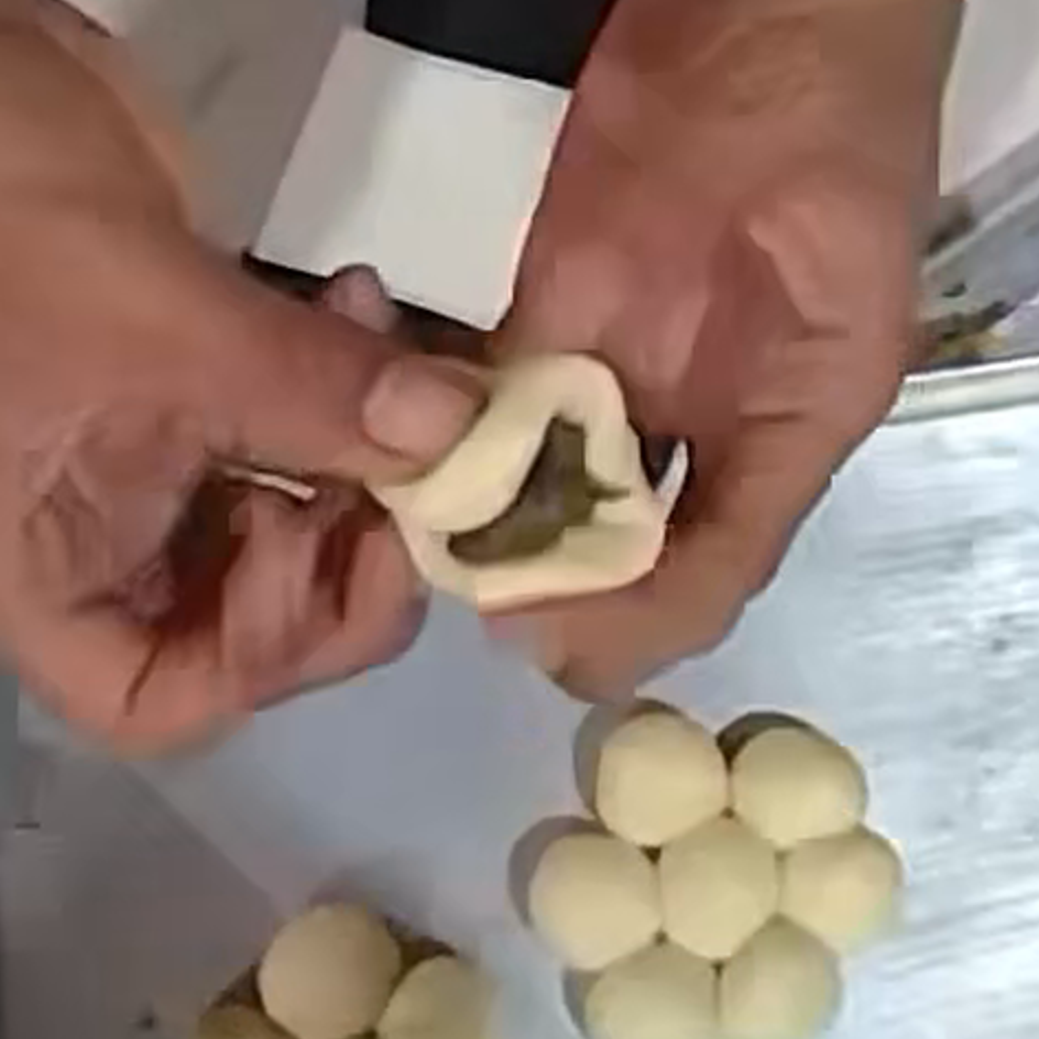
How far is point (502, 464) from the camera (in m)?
0.26
